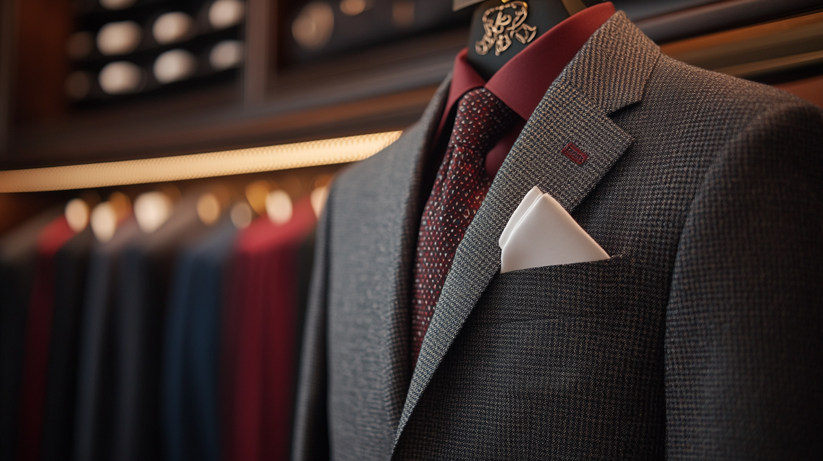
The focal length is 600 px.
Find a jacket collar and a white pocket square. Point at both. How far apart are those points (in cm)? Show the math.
Jacket collar: at (546, 169), depth ≈ 47.9 cm
White pocket square: at (545, 236), depth ≈ 45.0 cm
Difference in the image plane ≈ 5.3 cm
Depth difference = 47.9 − 45.0 = 2.9 cm
Total distance = √(difference in the image plane² + depth difference²) = √(5.3² + 2.9²) = 6.0 cm
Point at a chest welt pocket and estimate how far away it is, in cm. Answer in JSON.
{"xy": [558, 291], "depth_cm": 45.5}
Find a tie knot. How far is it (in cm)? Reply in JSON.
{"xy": [481, 121], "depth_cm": 55.1}
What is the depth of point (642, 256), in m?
0.437
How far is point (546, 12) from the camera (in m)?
0.553
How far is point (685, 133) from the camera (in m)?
0.445
